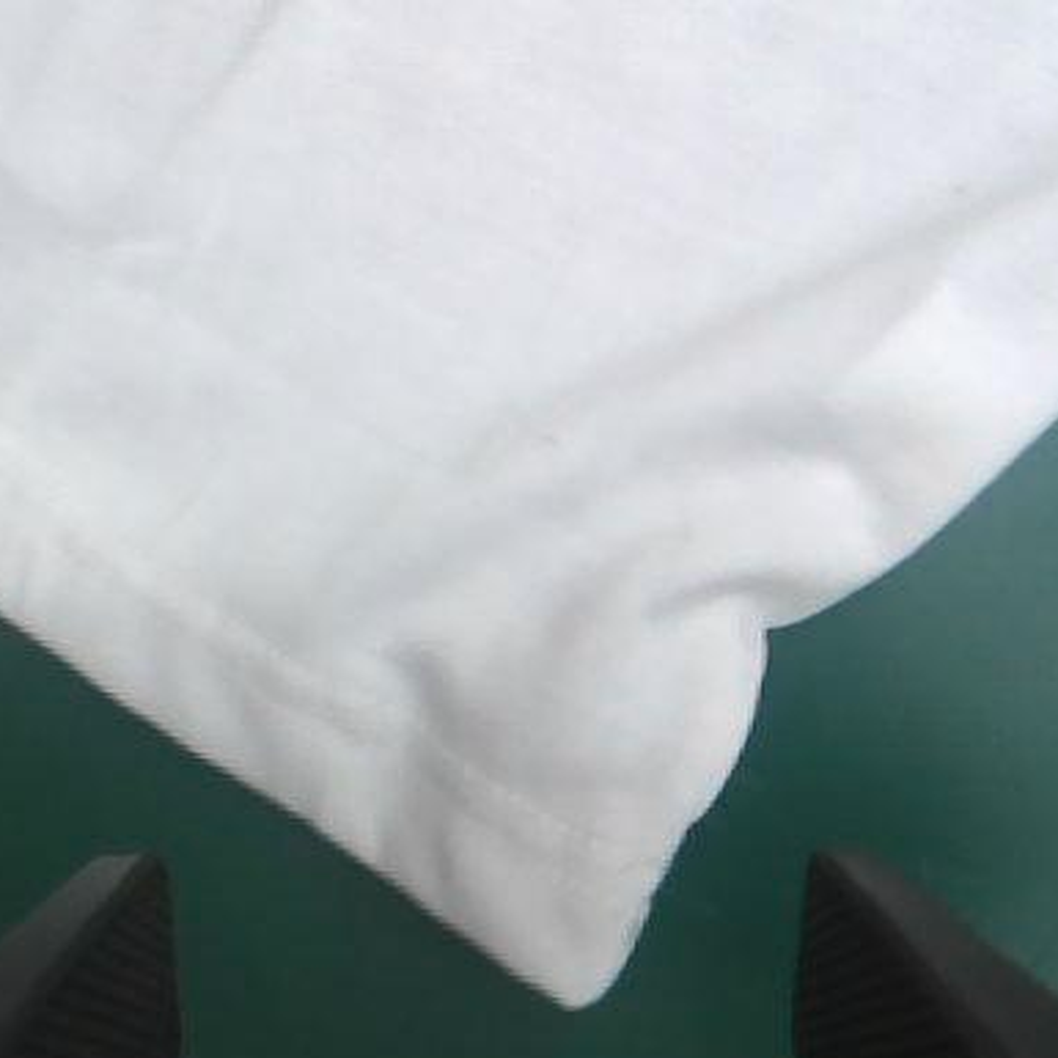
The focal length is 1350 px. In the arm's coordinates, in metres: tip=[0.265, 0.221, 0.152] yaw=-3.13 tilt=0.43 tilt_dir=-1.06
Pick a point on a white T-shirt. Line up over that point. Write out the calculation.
White T-shirt: at (399, 383)
Spot straight below the gripper: (568, 841)
Error right in the picture: about -0.023 m
Error up in the picture: about 0.061 m
Picture right, in the arm's axes = (cos(yaw), sin(yaw)) = (cos(-3.13), sin(-3.13)) = (-1.000, -0.012)
Picture up, in the arm's axes = (-sin(yaw), cos(yaw)) = (0.012, -1.000)
Move = error right * picture right + error up * picture up = -0.023 * (-1.000, -0.012) + 0.061 * (0.012, -1.000) = (0.024, -0.061) m
Goal = tip + move = (0.265, 0.221) + (0.024, -0.061) = (0.289, 0.160) m
Distance to move = sqrt(0.024^2 + (-0.061)^2) = 0.066 m
Lined up already (within 0.02 m)? 0.066 >= 0.02, so no
